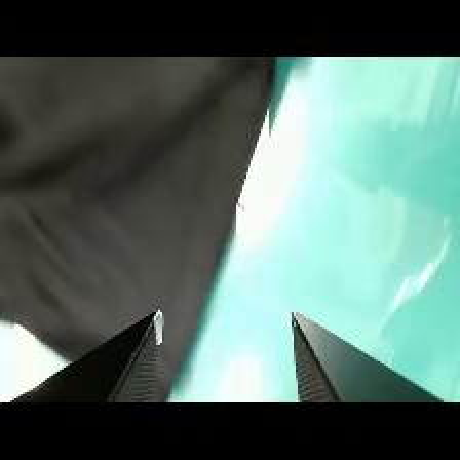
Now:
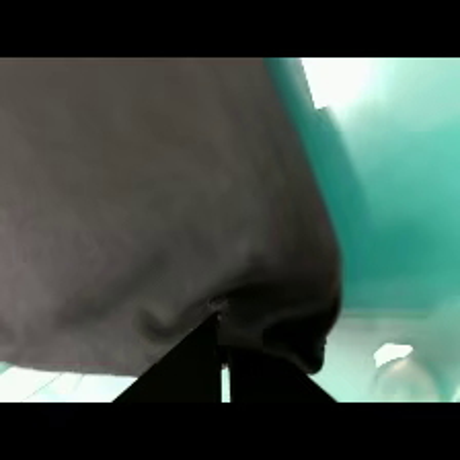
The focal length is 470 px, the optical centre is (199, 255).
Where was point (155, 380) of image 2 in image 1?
on the gripper
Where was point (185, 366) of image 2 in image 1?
on the gripper
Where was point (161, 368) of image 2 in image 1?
on the gripper
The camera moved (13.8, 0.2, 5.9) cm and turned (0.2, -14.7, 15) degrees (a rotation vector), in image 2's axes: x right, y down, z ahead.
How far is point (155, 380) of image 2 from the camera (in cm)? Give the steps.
Match in image 1: it moves with the camera, so can't triangulate
Depth by eye ≈ 11.2 cm
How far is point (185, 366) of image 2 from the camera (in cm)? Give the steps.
Match in image 1: it moves with the camera, so can't triangulate
Depth by eye ≈ 12.1 cm
